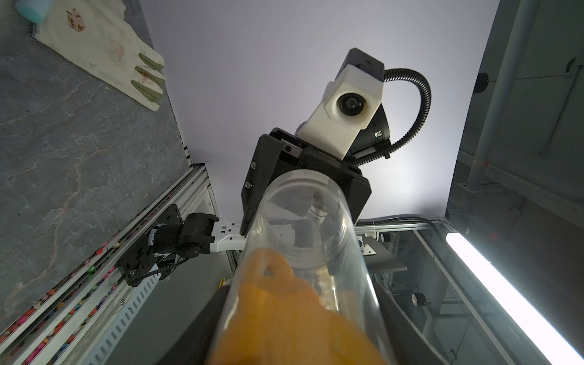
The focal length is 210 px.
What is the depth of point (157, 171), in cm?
50.8
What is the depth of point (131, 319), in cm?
40.7
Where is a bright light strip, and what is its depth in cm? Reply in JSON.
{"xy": [505, 294], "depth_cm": 52.4}
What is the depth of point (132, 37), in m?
0.43
